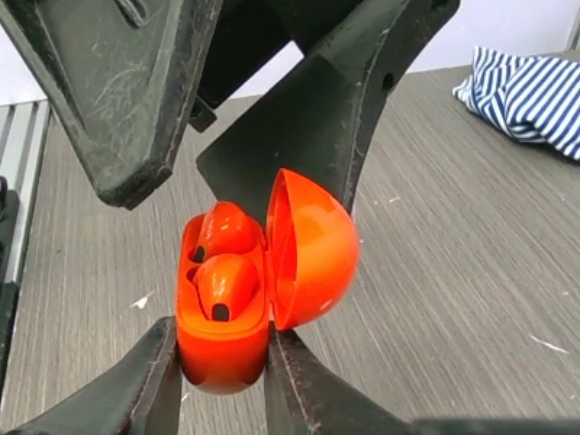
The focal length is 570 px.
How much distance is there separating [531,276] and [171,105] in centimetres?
41.0

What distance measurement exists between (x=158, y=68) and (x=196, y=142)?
1.723ft

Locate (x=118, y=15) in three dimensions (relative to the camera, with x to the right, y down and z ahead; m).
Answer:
(-0.035, -0.041, 0.115)

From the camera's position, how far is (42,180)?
0.569m

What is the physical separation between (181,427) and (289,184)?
0.268m

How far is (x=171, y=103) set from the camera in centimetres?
10.0

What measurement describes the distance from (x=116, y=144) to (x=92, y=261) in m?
0.396

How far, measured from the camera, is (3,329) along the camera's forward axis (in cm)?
40.6

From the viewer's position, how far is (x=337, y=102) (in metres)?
0.170

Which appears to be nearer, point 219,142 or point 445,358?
point 219,142

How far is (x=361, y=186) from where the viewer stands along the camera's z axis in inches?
21.61

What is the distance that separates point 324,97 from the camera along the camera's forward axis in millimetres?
174

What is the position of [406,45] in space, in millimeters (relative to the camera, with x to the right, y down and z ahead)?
(35, -53, 184)

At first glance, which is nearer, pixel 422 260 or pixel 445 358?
pixel 445 358

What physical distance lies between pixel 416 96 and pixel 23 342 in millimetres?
503

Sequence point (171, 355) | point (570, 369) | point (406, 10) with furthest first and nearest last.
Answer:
point (570, 369), point (406, 10), point (171, 355)

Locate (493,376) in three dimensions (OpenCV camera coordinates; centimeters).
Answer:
(13.2, 10.4, 37.7)

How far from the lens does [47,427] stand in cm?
7.3

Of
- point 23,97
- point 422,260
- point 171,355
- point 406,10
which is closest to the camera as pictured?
point 171,355

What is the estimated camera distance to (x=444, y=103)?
0.672 meters

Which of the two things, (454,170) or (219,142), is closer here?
(219,142)

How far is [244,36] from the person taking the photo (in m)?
0.192

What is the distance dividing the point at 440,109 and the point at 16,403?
1.709 feet
